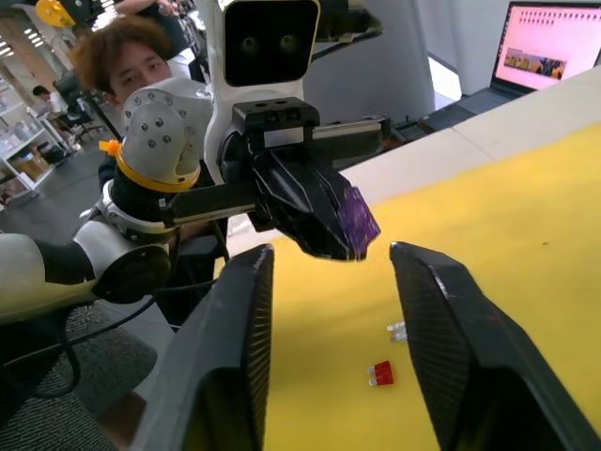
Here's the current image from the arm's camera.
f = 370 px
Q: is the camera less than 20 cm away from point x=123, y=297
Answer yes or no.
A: No.
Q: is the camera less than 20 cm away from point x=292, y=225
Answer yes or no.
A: Yes.
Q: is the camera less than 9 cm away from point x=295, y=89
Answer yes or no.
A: No.
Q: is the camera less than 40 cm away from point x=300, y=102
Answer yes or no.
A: Yes.
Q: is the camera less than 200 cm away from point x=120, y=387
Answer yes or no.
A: Yes.
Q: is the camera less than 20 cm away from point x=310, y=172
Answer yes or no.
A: Yes.
